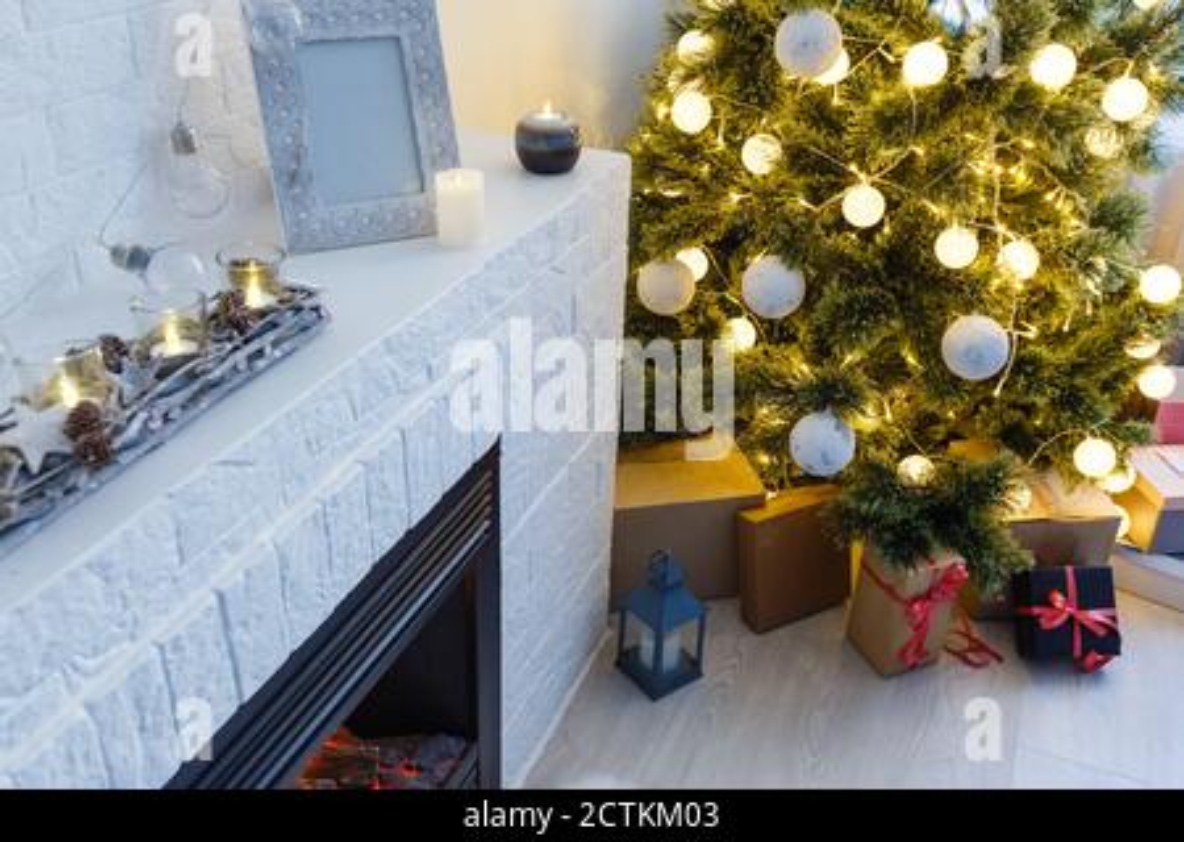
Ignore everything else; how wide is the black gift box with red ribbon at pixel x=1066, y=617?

Roughly 0.18 meters.

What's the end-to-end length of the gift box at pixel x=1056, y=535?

close to 0.34 meters

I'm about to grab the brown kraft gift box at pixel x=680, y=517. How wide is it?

Approximately 0.33 meters.

